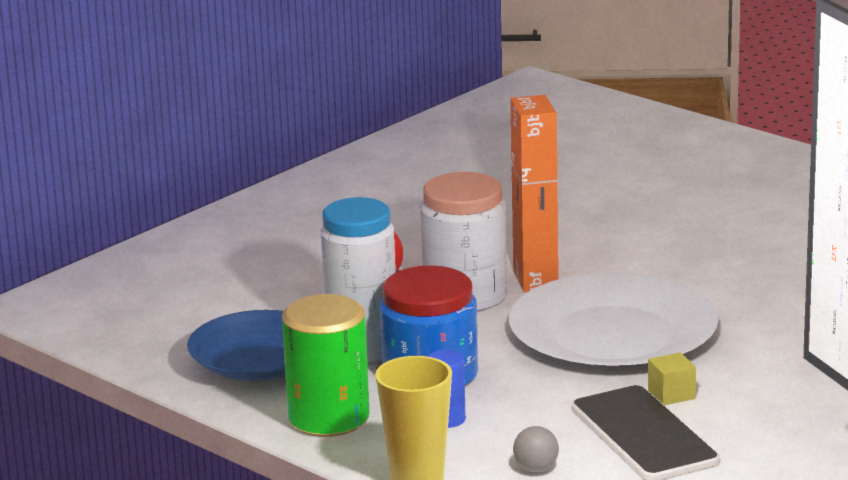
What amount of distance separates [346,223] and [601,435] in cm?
30.8

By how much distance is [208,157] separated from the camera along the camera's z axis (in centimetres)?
275.0

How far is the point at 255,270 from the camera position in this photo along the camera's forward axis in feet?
8.310

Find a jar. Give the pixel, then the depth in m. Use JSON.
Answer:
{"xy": [429, 315], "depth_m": 2.238}

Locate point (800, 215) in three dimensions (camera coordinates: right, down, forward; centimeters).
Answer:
(39.9, -2.6, 261.5)

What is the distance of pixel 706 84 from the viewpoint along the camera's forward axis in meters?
4.155

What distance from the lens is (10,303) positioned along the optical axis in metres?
2.480

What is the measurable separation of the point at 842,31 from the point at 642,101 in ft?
3.277

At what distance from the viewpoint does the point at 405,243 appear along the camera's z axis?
258.2 cm

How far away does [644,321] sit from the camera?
2.390 m

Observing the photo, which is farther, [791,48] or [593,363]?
[791,48]

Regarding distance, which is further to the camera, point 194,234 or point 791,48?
point 791,48

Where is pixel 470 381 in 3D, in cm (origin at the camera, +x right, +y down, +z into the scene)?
(4.3, 13.2, 229.6)

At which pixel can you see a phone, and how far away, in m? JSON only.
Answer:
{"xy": [645, 433], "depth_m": 2.179}

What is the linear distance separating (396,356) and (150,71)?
55.1 centimetres

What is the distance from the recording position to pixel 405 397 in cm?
206.7

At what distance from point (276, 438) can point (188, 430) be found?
3.89 inches

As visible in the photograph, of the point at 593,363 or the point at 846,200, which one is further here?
the point at 593,363

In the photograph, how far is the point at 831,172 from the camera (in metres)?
1.990
